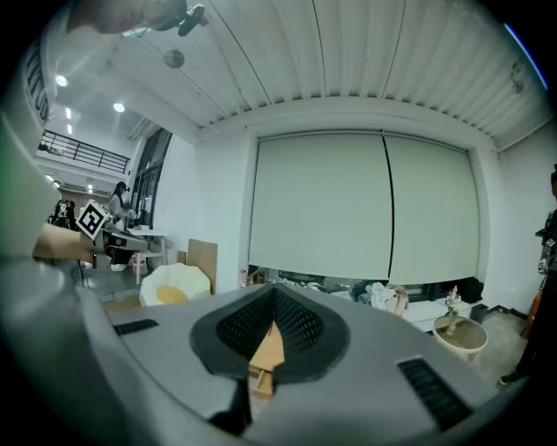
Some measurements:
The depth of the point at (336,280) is 1.7 m.
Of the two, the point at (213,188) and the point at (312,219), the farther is the point at (213,188).
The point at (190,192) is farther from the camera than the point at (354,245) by 0.6 m.
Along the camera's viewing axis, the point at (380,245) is 1.3 m out.
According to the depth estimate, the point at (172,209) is 2.2 m from the camera.
